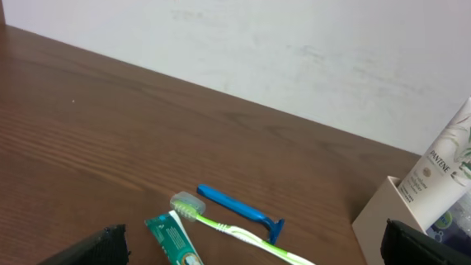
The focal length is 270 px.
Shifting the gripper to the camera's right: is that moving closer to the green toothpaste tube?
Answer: no
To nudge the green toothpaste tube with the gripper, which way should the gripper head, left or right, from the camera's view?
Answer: left
